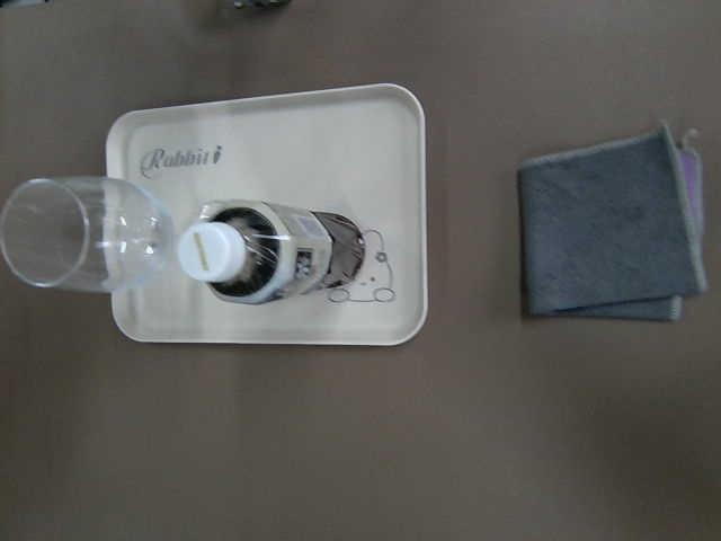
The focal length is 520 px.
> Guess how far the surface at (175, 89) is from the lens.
49.4 centimeters
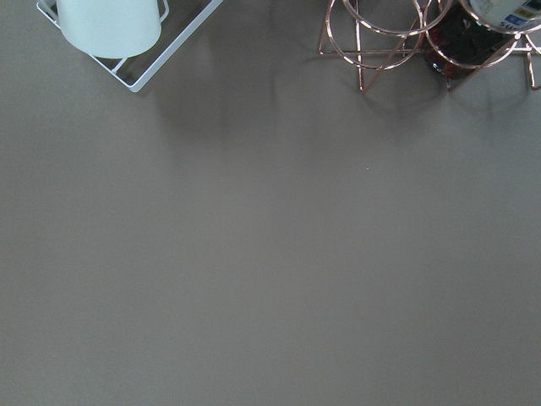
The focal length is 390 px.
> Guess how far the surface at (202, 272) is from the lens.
38.2 centimeters
